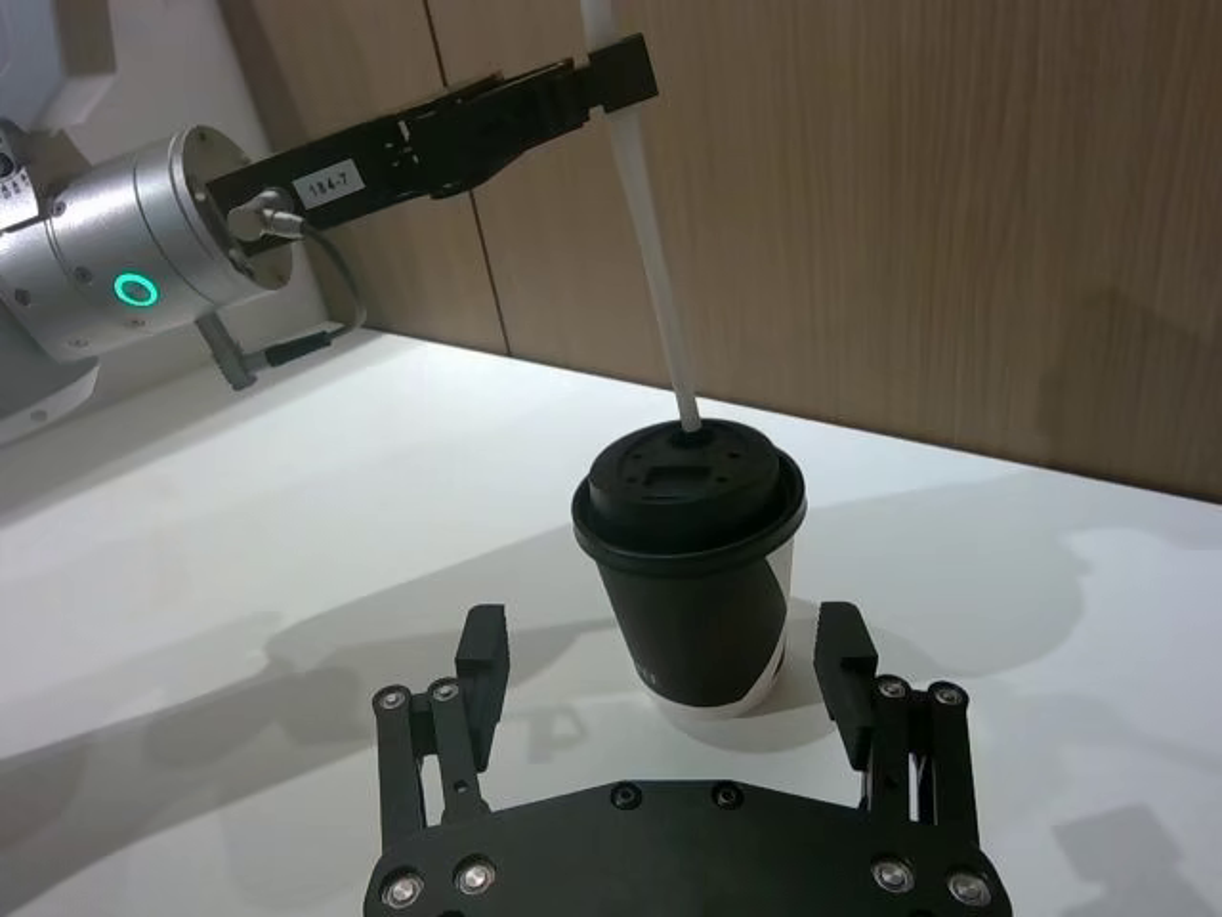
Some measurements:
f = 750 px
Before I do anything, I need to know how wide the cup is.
6.9 cm
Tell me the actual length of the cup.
11.2 cm
